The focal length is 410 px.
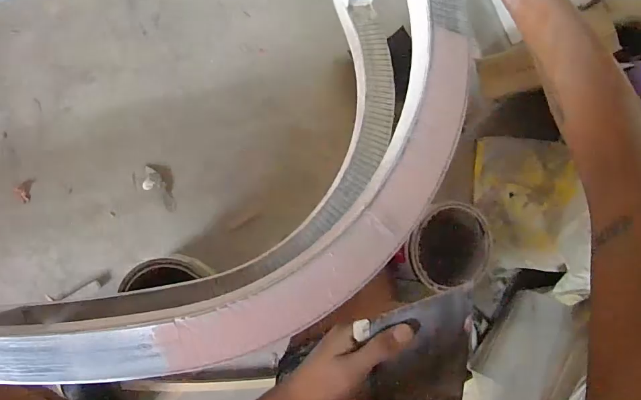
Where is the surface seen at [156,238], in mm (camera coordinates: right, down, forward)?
(-322, 88, 783)

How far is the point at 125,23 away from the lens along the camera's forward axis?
0.785m

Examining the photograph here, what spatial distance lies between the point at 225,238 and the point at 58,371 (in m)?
0.540

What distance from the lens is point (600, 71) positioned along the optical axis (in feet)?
0.882

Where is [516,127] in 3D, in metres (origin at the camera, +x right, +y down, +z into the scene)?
(0.474, -0.148, 0.904)

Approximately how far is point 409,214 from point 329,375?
0.509ft

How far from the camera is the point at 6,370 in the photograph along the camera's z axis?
26.7 cm

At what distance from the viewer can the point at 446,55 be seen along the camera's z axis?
380 millimetres

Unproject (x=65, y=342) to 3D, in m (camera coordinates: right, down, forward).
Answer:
(-0.200, 0.131, 0.281)

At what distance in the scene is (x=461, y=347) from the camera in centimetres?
33.0

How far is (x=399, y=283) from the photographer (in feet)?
2.446

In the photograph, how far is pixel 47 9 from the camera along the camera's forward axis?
29.05 inches

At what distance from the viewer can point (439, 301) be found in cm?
31.9

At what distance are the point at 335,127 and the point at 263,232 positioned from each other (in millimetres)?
278

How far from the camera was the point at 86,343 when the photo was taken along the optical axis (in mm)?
287
